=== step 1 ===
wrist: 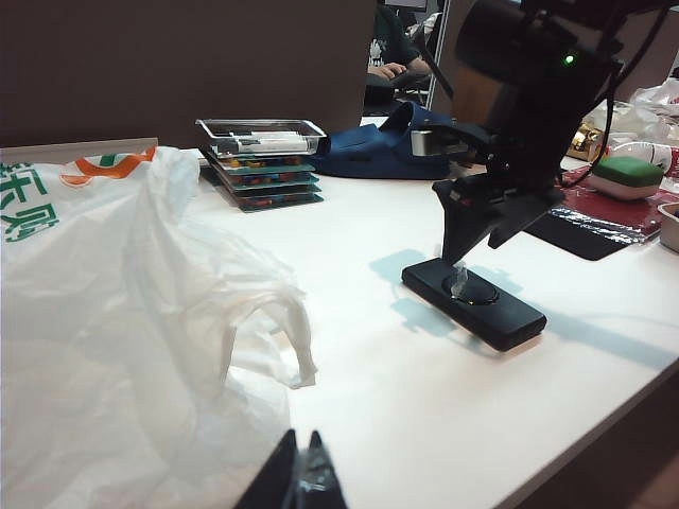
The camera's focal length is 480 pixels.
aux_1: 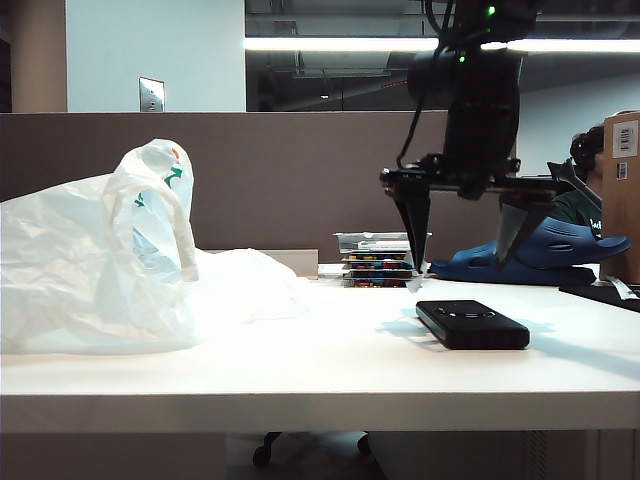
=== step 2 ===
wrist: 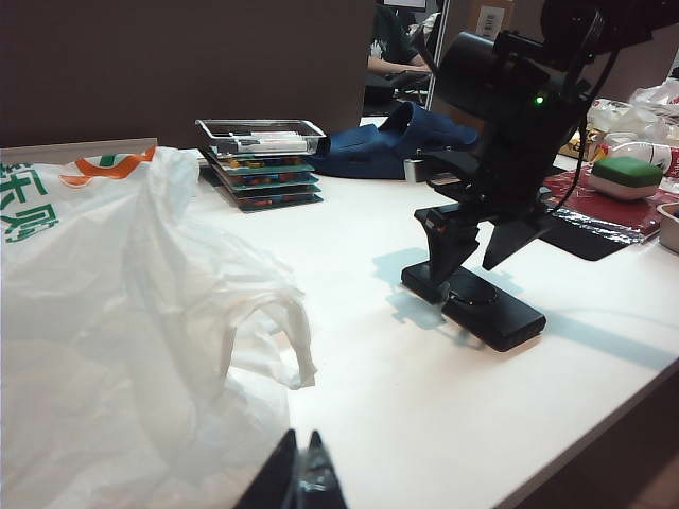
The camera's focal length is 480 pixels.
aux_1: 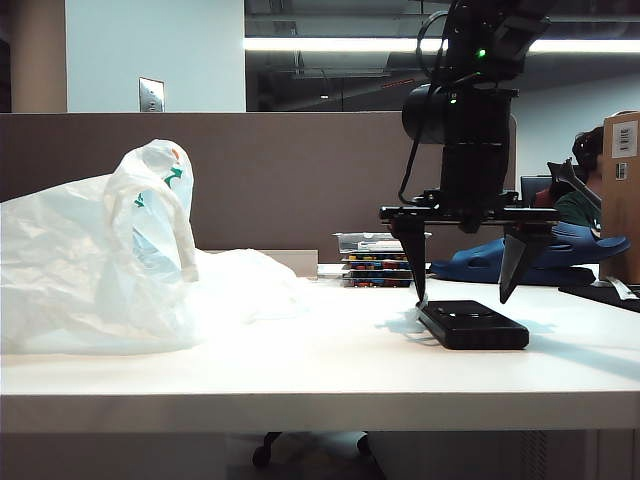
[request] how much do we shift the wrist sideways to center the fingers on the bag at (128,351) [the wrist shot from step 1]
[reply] 11 cm to the left.
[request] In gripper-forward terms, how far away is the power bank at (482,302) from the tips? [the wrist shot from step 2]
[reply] Roughly 33 cm.
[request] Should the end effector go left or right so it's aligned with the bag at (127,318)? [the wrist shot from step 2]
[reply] I'd say left.
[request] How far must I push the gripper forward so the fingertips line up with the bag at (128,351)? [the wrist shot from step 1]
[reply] Looks like 13 cm.
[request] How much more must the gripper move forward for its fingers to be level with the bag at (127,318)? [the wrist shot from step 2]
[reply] That'd be 14 cm.
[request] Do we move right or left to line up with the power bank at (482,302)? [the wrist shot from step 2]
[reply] For the power bank at (482,302), it's right.
